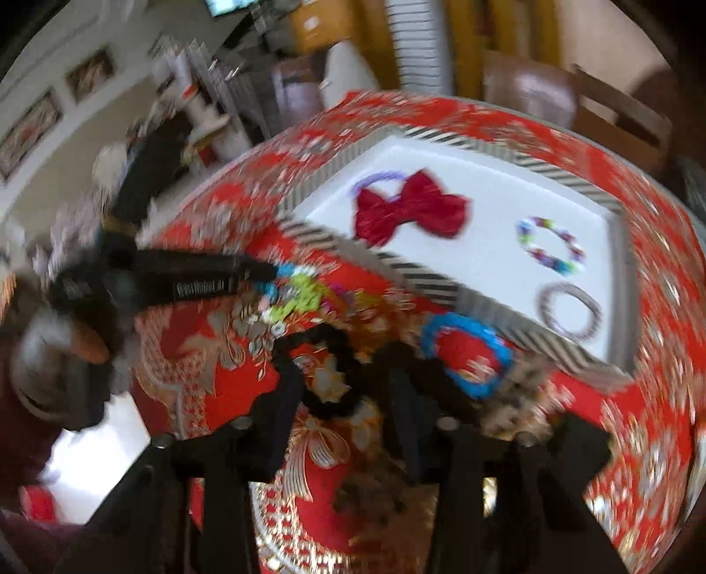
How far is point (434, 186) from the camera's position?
22.8cm

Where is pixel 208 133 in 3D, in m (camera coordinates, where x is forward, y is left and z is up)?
(1.953, 1.240, 1.585)

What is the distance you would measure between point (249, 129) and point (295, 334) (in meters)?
2.487

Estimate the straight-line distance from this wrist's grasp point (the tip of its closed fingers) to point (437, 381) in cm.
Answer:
5.3

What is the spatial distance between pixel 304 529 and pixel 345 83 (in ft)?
3.773

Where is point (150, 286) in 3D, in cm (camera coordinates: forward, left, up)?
(11.5, 9.9, 0.8)

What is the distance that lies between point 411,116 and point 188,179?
9.922 ft

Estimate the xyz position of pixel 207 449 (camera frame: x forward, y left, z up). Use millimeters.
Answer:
(66, 41, -45)

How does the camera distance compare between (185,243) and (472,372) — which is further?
(185,243)

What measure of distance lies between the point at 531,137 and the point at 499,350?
1.405 ft

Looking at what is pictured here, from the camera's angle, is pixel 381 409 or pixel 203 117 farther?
pixel 203 117

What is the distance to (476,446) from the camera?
6.3cm

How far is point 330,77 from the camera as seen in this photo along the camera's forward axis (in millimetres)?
777

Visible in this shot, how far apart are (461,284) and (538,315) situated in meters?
0.079

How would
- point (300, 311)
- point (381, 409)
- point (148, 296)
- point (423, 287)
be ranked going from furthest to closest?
point (300, 311), point (423, 287), point (381, 409), point (148, 296)

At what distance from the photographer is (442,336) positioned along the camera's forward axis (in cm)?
17.7

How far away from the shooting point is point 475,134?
0.339m

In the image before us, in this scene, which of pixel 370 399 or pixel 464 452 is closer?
pixel 464 452

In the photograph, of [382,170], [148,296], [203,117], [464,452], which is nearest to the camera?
[464,452]

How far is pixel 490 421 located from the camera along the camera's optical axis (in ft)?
0.390

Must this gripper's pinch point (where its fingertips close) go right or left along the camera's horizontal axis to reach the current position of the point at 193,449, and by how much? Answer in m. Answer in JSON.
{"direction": "left", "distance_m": 0.047}

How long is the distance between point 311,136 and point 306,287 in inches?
14.94

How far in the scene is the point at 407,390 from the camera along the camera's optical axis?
0.323 feet

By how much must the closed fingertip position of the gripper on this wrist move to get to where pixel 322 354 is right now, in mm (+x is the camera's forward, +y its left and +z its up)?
(60, 14, -1)

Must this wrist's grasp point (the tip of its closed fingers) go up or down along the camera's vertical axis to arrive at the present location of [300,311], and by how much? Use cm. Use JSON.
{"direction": "up", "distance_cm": 3.0}

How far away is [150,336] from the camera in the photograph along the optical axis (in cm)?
24.0

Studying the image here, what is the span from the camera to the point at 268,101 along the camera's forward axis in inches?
73.05
